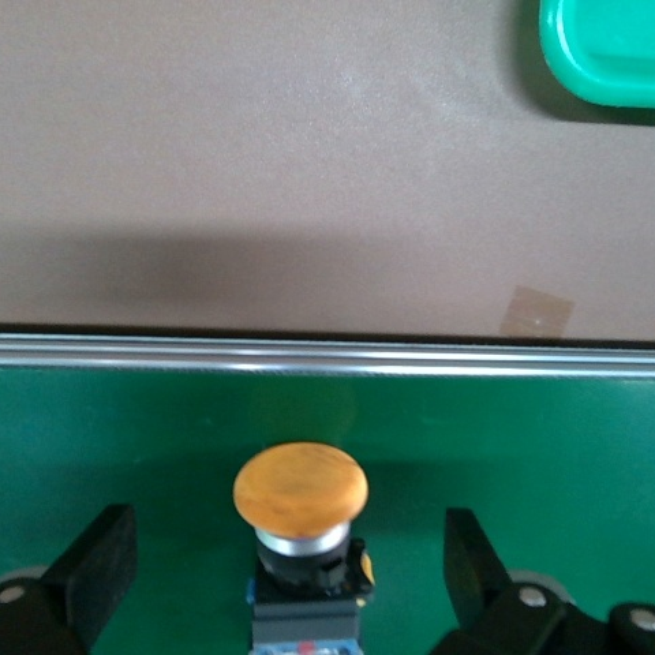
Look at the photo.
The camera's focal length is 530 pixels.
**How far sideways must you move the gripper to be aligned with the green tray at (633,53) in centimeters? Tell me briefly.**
Something like 13.3 cm to the right.

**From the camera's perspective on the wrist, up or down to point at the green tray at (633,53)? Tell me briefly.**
Looks like up.

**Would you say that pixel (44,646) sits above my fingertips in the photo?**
No.

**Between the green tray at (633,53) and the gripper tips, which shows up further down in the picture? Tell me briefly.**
The gripper tips are further down in the picture.

